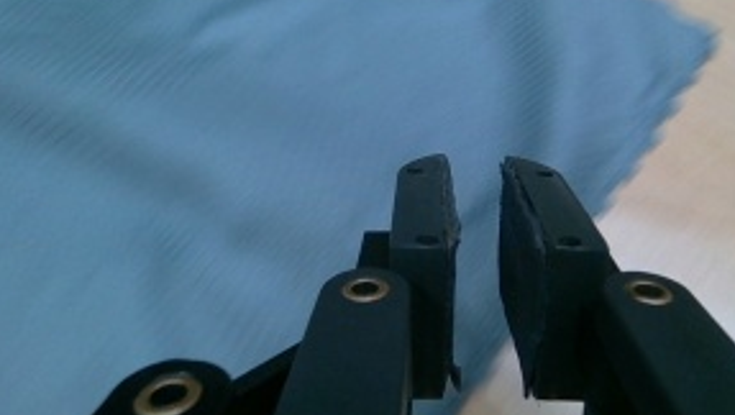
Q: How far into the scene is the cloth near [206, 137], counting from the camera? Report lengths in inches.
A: Roughly 6.5 inches from the viewpoint.
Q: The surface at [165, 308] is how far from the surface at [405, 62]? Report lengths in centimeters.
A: I get 9.7 centimeters.
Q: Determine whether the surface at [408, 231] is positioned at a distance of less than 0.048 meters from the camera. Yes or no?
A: no
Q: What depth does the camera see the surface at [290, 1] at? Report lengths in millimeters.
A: Around 189 millimeters.
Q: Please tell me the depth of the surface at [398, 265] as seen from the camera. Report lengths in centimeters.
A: Approximately 7.6 centimeters.
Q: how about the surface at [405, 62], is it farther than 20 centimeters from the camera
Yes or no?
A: no
